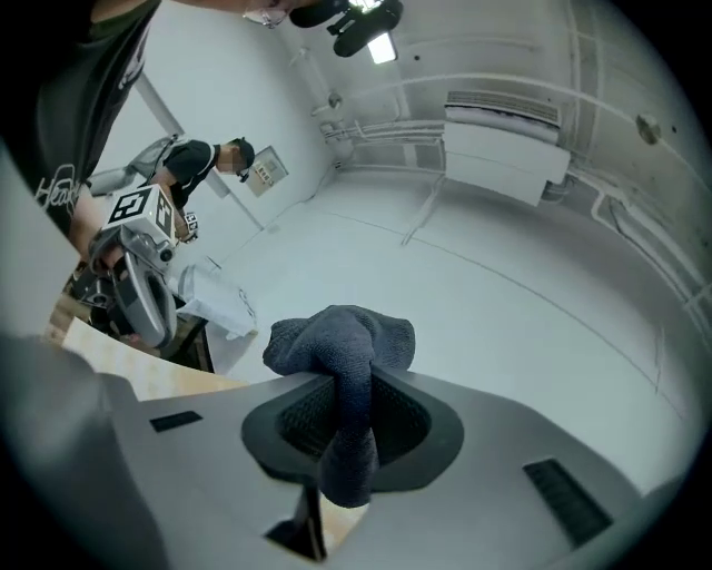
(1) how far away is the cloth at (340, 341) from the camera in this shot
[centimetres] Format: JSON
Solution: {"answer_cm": 9.5}
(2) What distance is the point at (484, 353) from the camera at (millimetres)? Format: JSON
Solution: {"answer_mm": 739}
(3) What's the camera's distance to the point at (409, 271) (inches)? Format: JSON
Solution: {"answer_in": 46.6}
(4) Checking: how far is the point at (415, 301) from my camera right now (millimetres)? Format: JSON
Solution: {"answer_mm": 1046}
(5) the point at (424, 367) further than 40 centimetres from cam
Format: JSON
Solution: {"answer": true}
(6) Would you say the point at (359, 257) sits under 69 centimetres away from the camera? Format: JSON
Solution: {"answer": false}
